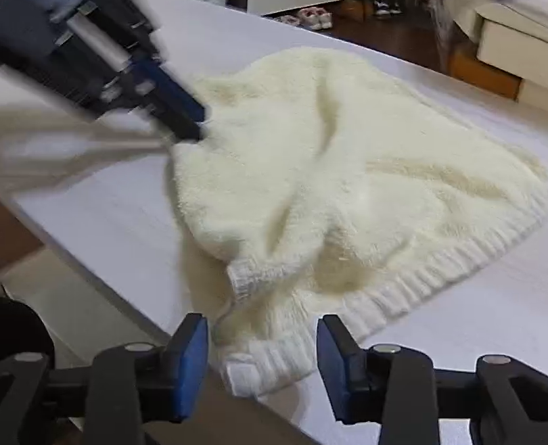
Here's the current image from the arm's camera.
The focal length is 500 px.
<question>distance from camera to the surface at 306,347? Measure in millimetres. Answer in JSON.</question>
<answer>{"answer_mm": 186}</answer>
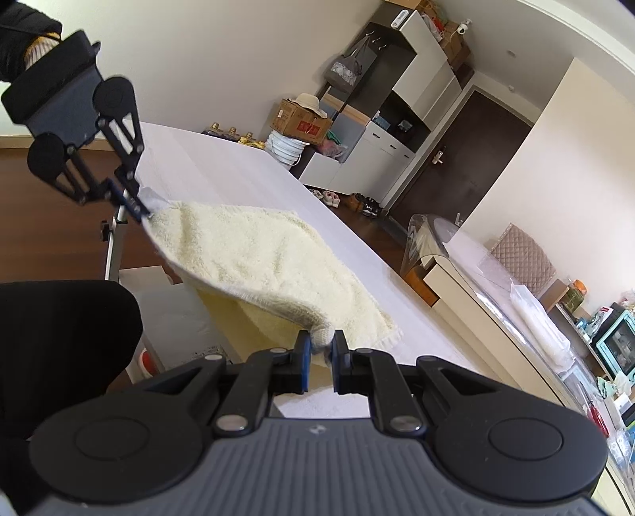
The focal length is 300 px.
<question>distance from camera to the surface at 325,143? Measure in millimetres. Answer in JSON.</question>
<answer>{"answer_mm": 2278}</answer>
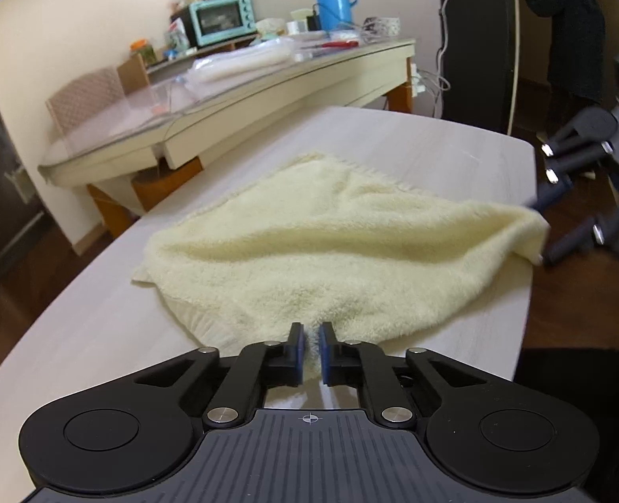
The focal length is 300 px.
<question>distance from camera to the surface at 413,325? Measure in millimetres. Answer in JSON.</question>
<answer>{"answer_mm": 153}</answer>
